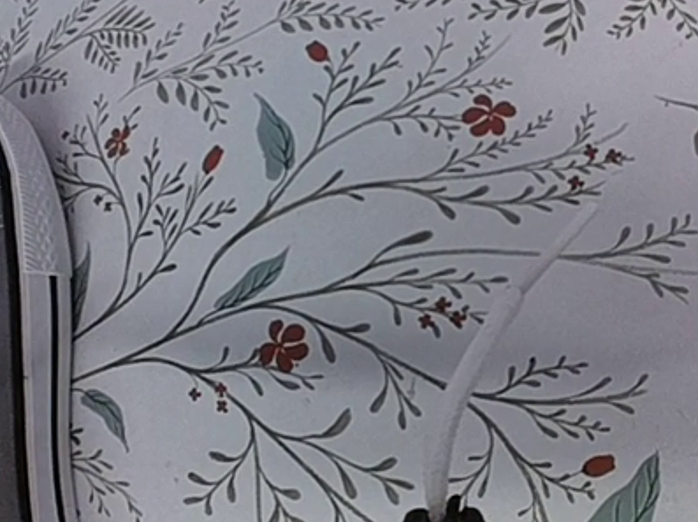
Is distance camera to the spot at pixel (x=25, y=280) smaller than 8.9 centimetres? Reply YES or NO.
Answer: NO
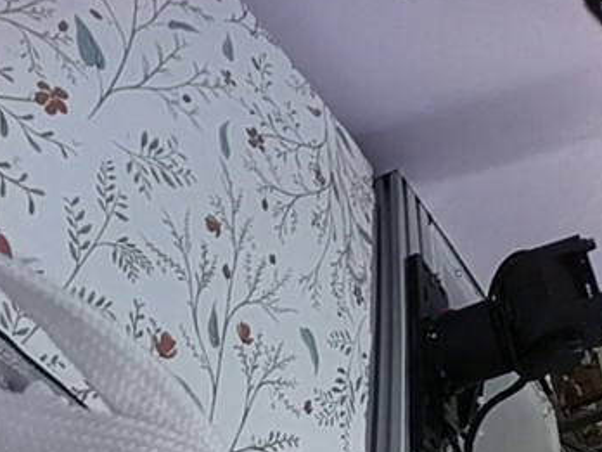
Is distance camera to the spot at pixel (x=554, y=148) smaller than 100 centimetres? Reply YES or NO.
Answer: YES
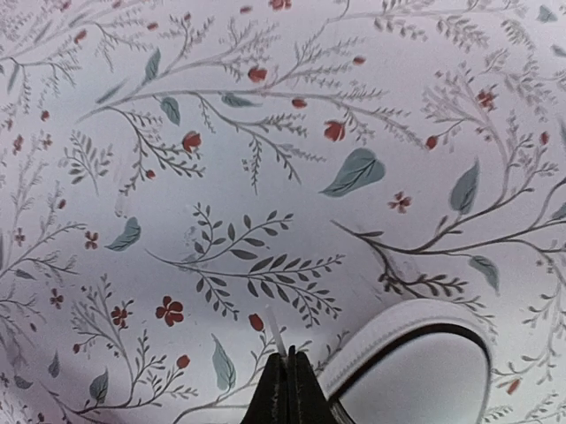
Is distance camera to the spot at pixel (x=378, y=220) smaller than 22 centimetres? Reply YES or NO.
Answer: YES
